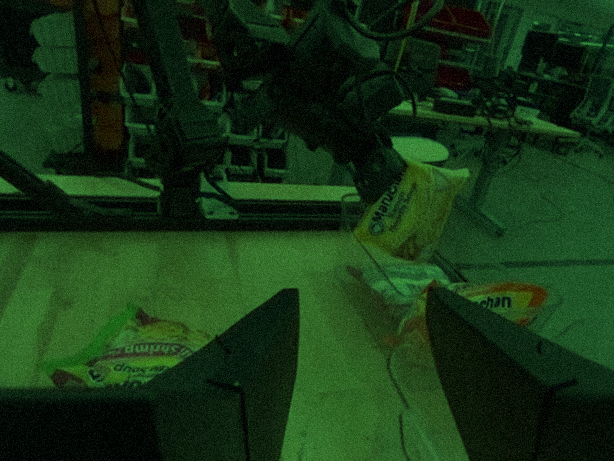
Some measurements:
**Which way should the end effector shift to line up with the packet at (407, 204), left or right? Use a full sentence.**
Relative to my fingers, the packet at (407, 204) is on my right.

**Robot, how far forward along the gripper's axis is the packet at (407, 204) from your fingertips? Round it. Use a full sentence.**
The forward offset of the packet at (407, 204) from the gripper's fingertips along the approach axis is 0.34 meters.

